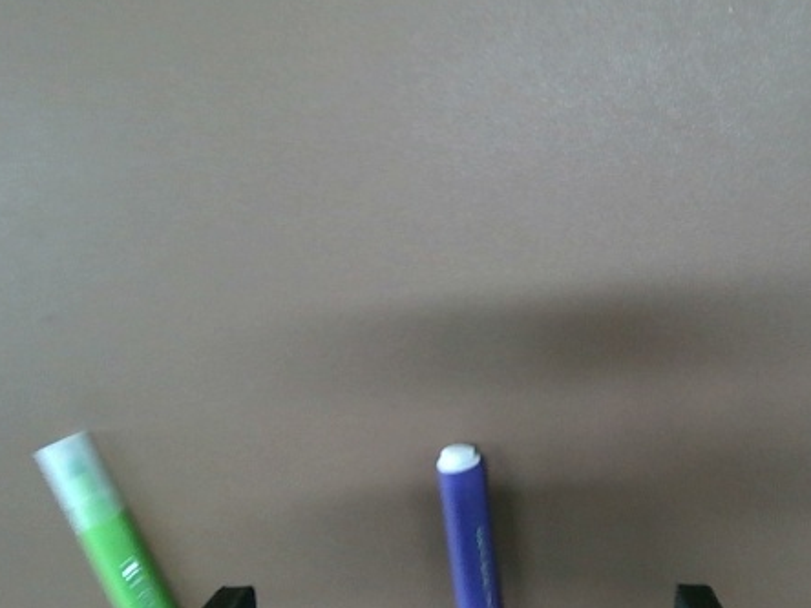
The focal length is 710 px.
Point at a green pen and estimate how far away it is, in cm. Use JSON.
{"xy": [114, 548], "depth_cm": 27.1}
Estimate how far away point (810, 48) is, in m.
0.208
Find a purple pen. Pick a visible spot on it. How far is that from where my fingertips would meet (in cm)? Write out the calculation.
Where the fingertips would meet: pixel (467, 602), depth: about 16.4 cm
Purple pen: pixel (475, 603), depth: about 25.6 cm
Forward = object depth - fingertip depth = 25.6 - 16.4 = 9.2 cm
Right of the fingertips: about -0.3 cm
Down from the fingertips: about 3.5 cm
Total distance = sqrt(forward^2 + right^2 + down^2) = sqrt(9.2^2 + (-0.3)^2 + 3.5^2) = 9.8 cm
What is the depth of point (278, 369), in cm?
25.2
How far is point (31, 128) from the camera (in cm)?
24.3
